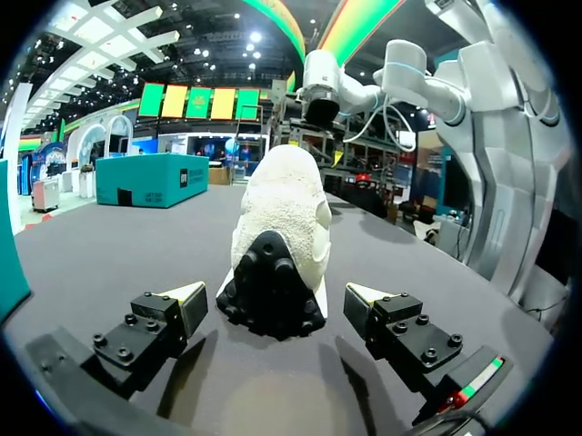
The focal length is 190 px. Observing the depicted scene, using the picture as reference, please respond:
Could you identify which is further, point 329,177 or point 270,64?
point 270,64

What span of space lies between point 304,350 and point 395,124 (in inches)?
124.54

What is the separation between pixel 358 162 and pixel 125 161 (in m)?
2.670

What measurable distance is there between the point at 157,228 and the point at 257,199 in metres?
0.280

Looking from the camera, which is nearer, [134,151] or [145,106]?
[145,106]

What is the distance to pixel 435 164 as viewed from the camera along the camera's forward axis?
3348 millimetres

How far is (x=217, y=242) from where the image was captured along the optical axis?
0.275 metres

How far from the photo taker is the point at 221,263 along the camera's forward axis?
21.5 centimetres

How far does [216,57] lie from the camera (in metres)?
4.151

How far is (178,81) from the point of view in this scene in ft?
14.171

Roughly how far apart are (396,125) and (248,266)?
3.176 m

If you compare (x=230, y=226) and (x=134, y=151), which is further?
(x=134, y=151)

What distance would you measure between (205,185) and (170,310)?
2.458ft

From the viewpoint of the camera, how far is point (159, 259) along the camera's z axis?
198 mm

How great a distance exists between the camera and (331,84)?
38.3 cm

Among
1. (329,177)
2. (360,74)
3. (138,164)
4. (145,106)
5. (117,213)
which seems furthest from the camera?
(360,74)

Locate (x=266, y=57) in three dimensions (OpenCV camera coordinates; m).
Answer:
(-0.509, -4.912, 4.438)

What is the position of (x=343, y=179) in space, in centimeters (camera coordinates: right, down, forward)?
(84.4, -52.1, 259.6)

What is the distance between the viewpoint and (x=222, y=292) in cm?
14.1

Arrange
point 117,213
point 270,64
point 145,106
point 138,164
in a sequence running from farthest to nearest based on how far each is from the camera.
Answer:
point 270,64 > point 145,106 > point 138,164 > point 117,213

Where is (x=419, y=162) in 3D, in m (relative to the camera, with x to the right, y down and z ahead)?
(3.485, -1.386, 3.881)

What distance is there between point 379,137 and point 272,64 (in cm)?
448.9

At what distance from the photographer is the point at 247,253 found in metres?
0.104
